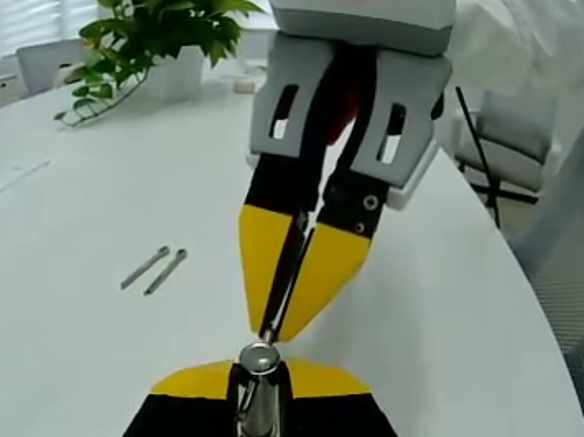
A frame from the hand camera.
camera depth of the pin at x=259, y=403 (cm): 11.9
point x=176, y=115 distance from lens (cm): 61.0
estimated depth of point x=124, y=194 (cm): 32.9
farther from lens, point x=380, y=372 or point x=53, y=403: point x=380, y=372
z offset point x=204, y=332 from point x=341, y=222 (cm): 6.8
